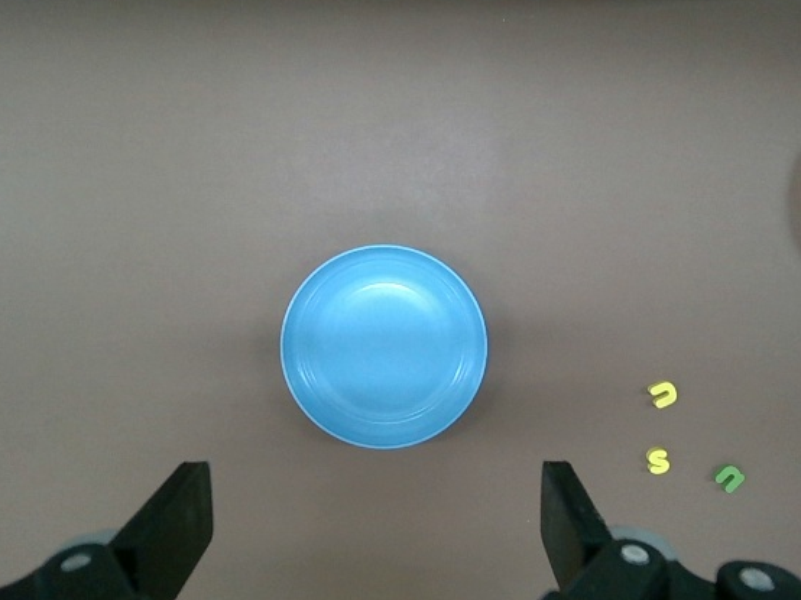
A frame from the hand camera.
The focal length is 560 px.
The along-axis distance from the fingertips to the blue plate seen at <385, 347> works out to 39.0 centimetres.
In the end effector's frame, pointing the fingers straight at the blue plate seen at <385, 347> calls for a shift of 1.8 centimetres to the left and 5.7 centimetres down.
